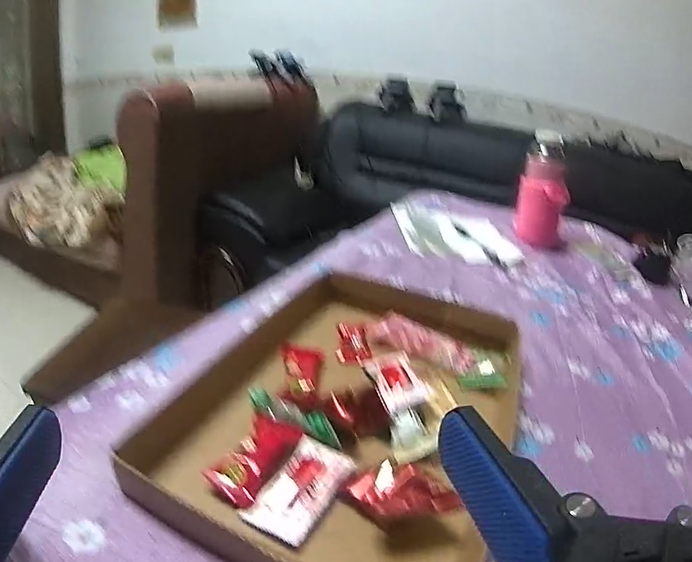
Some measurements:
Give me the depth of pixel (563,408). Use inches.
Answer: approximately 14.2 inches
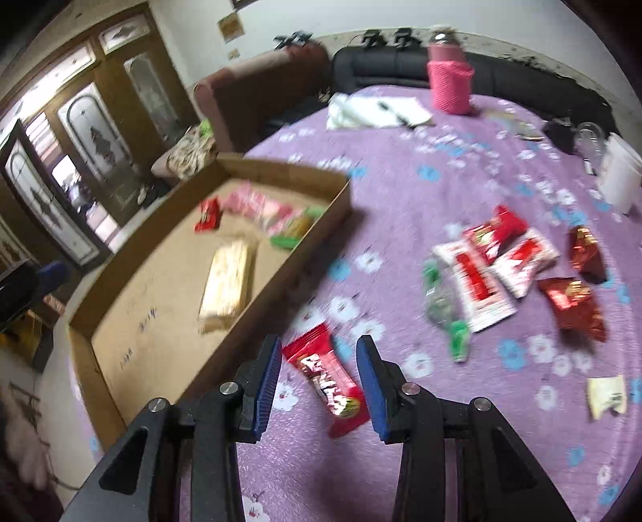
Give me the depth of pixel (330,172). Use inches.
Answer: approximately 8.1 inches
